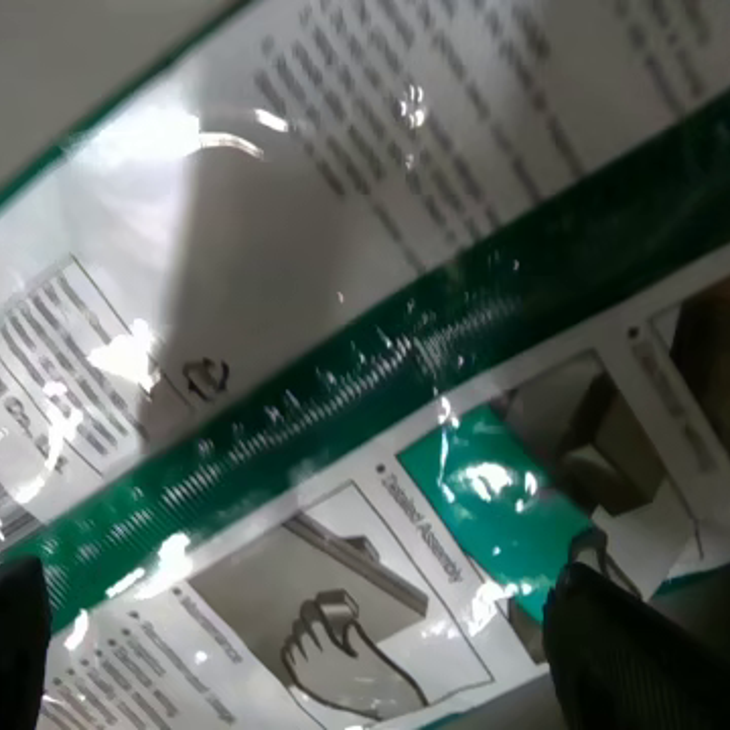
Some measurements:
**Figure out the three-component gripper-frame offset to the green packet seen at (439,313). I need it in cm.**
2.4 centimeters right, 3.2 centimeters up, 3.1 centimeters forward

